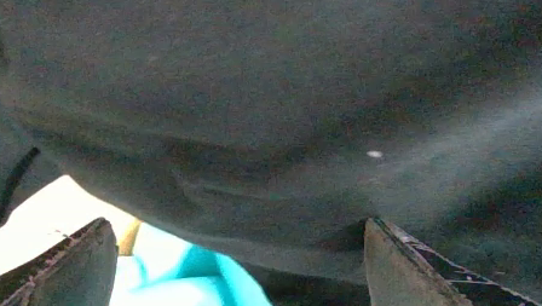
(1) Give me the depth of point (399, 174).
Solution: Somewhere near 125 mm.
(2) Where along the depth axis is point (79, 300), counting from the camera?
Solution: The camera is 109 mm from point (79, 300).
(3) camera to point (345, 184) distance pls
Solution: Estimated at 130 mm.
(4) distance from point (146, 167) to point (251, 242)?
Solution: Just about 39 mm.
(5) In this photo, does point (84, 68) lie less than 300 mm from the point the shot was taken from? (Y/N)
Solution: Y.
